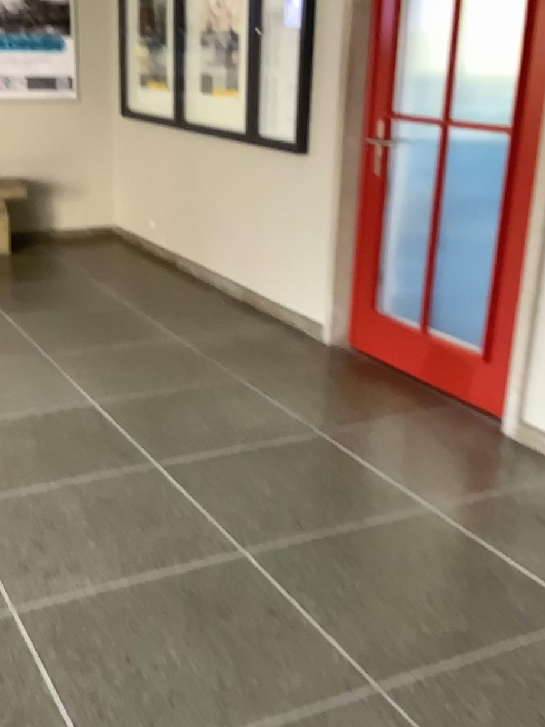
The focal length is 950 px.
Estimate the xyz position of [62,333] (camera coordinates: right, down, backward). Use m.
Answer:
(-1.06, -0.15, -4.78)

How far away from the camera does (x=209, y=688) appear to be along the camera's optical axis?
7.22 feet

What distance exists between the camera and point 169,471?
131 inches

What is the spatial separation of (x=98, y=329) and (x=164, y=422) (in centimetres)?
129

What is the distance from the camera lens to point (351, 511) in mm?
3094

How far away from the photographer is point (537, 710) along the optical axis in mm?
2177

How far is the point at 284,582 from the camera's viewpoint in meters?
2.67

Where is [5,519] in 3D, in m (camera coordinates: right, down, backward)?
(-0.84, 0.49, -2.94)

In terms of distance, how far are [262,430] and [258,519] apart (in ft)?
2.38

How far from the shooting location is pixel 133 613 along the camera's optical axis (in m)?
2.48

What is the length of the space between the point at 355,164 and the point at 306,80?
21.6 inches

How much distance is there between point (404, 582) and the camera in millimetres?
2690

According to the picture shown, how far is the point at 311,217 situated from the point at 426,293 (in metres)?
0.86

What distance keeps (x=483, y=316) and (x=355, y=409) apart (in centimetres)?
63

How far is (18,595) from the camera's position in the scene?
2534 millimetres

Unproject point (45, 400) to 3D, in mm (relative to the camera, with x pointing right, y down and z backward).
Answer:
(-943, 152, -3917)

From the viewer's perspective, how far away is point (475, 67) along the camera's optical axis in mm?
3720
